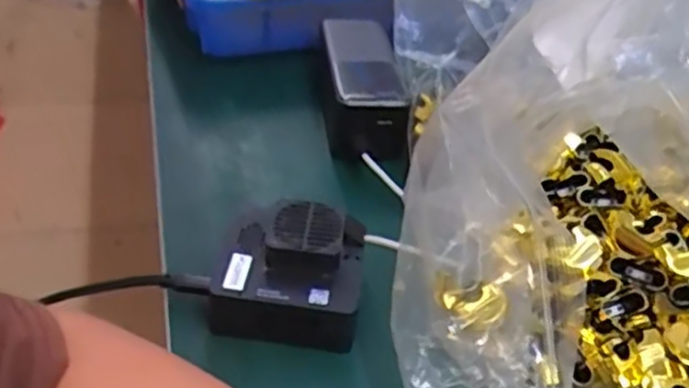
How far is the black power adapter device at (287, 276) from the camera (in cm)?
37.7
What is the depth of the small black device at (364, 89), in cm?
53.1
